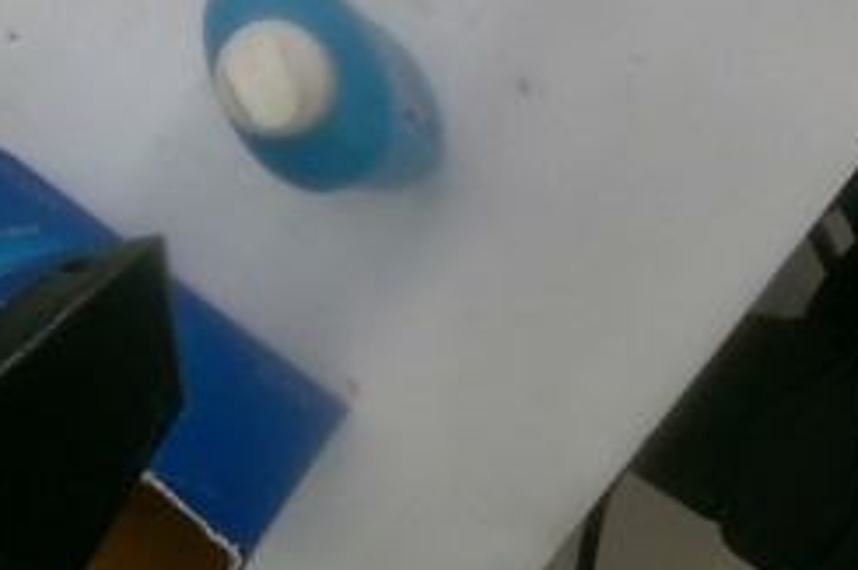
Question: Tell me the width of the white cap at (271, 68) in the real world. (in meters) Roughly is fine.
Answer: Approximately 0.03 m.

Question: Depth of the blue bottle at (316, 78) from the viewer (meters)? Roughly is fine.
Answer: It's about 0.21 m away.

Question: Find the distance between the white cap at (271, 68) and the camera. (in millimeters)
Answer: Looks like 207 mm.

